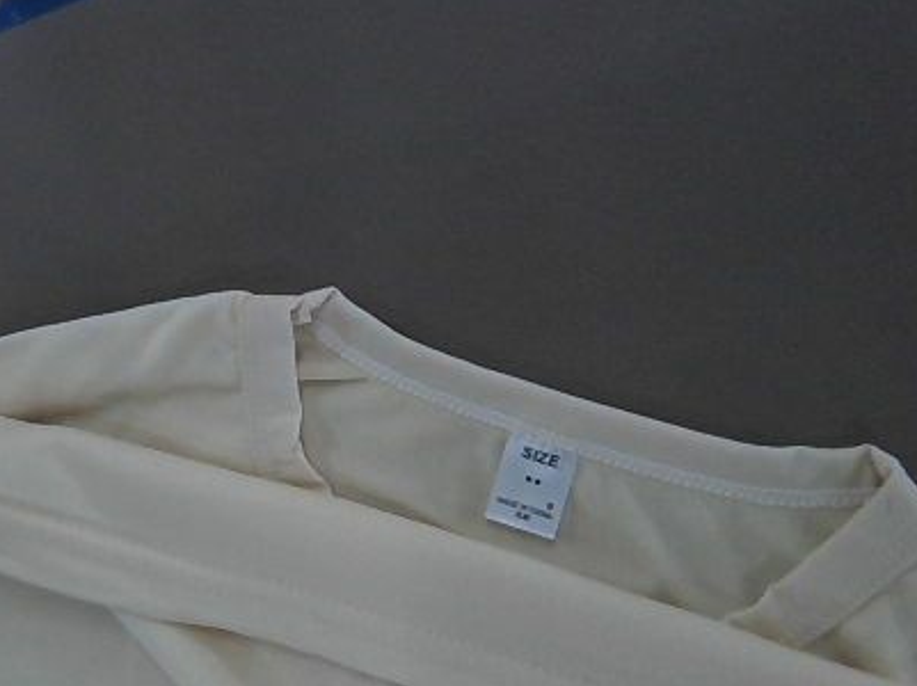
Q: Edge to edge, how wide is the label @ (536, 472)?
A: Approximately 0.02 m.
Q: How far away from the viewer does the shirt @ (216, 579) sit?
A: Approximately 0.33 m.
